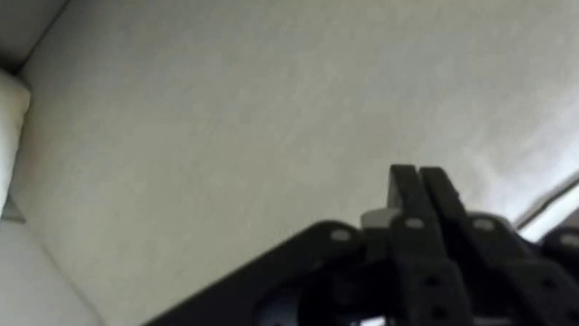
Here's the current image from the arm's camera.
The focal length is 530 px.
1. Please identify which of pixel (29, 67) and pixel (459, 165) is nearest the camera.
Pixel (459, 165).
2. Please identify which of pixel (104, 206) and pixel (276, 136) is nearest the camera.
Pixel (276, 136).
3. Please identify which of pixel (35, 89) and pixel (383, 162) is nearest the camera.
Pixel (383, 162).
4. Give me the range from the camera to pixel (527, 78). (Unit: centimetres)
36.2 centimeters.
